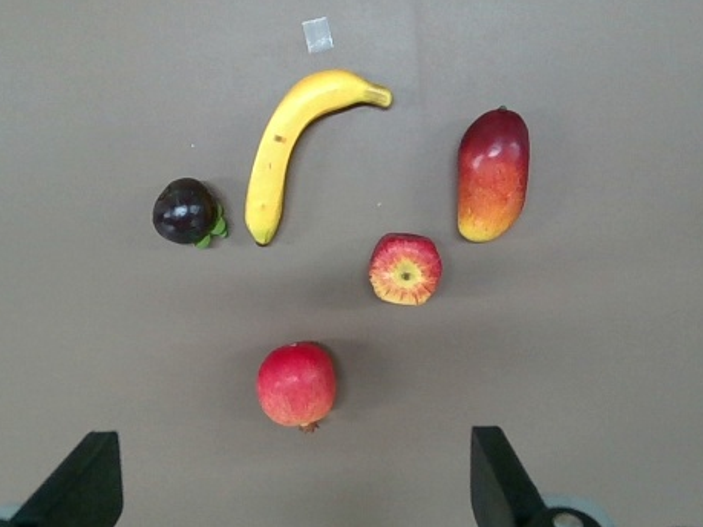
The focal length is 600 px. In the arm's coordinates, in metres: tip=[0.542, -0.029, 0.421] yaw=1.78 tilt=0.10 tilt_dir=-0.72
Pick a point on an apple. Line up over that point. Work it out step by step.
Apple: pixel (405, 261)
Going straight down, the gripper lands at: (362, 216)
Gap right in the image ≈ 0.039 m
Gap up in the image ≈ -0.031 m
Image right, in the arm's axes = (cos(yaw), sin(yaw)) = (cos(1.78), sin(1.78)) = (-0.208, 0.978)
Image up, in the arm's axes = (-sin(yaw), cos(yaw)) = (-0.978, -0.208)
Move = gap right × image right + gap up × image up = 0.039 × (-0.208, 0.978) + (-0.031) × (-0.978, -0.208) = (0.022, 0.045) m
New position = tip + move = (0.542, -0.029) + (0.022, 0.045) = (0.564, 0.016) m
Length of the move = √(0.022² + 0.045²) = 0.050 m
Lined up already (within 0.02 m)? 0.050 ≥ 0.02, so no
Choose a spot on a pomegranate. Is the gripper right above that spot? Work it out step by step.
Pomegranate: pixel (296, 376)
Going straight down, the gripper lands at: (362, 216)
Gap right in the image ≈ -0.060 m
Gap up in the image ≈ -0.139 m
Image right, in the arm's axes = (cos(yaw), sin(yaw)) = (cos(1.78), sin(1.78)) = (-0.208, 0.978)
Image up, in the arm's axes = (-sin(yaw), cos(yaw)) = (-0.978, -0.208)
Move = gap right × image right + gap up × image up = -0.060 × (-0.208, 0.978) + (-0.139) × (-0.978, -0.208) = (0.148, -0.030) m
New position = tip + move = (0.542, -0.029) + (0.148, -0.030) = (0.690, -0.059) m
Length of the move = √(0.148² + (-0.030)²) = 0.151 m
Lined up (within 0.02 m)? 0.151 ≥ 0.02, so no
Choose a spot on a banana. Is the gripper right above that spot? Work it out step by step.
Banana: pixel (334, 89)
Going straight down, the gripper lands at: (362, 216)
Gap right in the image ≈ -0.023 m
Gap up in the image ≈ 0.120 m
Image right, in the arm's axes = (cos(yaw), sin(yaw)) = (cos(1.78), sin(1.78)) = (-0.208, 0.978)
Image up, in the arm's axes = (-sin(yaw), cos(yaw)) = (-0.978, -0.208)
Move = gap right × image right + gap up × image up = -0.023 × (-0.208, 0.978) + 0.120 × (-0.978, -0.208) = (-0.113, -0.047) m
New position = tip + move = (0.542, -0.029) + (-0.113, -0.047) = (0.429, -0.076) m
Length of the move = √((-0.113)² + (-0.047)²) = 0.122 m
Lined up (within 0.02 m)? 0.122 ≥ 0.02, so no
